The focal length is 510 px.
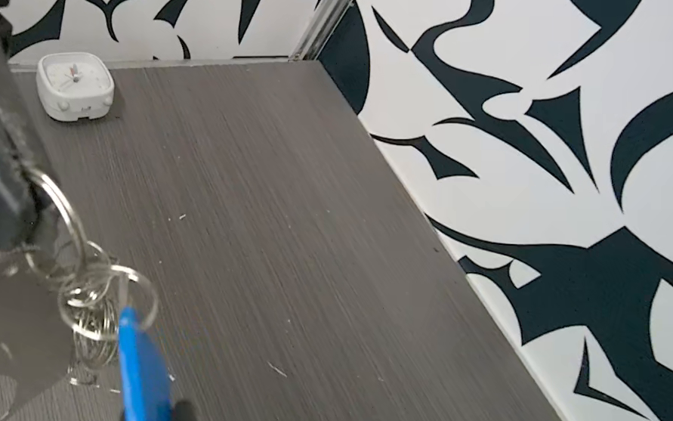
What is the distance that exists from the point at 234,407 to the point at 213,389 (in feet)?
0.08

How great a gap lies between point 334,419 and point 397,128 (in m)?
0.45

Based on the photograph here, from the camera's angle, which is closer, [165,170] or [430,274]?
[165,170]

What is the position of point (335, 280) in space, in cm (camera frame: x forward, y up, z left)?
(67.4, -7.9, 0.9)

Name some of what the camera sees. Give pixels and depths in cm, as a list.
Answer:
- small white clock (76, 87): 55.7 cm

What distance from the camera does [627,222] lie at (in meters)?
0.70

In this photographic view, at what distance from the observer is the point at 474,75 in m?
0.78

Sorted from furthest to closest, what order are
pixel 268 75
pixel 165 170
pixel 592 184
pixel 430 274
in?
1. pixel 268 75
2. pixel 430 274
3. pixel 592 184
4. pixel 165 170

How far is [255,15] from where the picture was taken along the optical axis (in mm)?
843

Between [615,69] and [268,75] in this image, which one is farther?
[268,75]

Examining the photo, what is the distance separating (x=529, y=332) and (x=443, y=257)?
0.12 meters

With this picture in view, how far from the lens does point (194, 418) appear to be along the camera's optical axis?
89 mm

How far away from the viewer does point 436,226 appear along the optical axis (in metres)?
0.86

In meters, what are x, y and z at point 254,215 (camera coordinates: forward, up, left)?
(0.656, -0.008, 0.106)

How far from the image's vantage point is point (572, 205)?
0.73 meters

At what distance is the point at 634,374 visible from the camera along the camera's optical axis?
2.379ft

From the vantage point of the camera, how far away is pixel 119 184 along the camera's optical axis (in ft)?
1.86

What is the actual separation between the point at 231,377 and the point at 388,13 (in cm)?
59.1
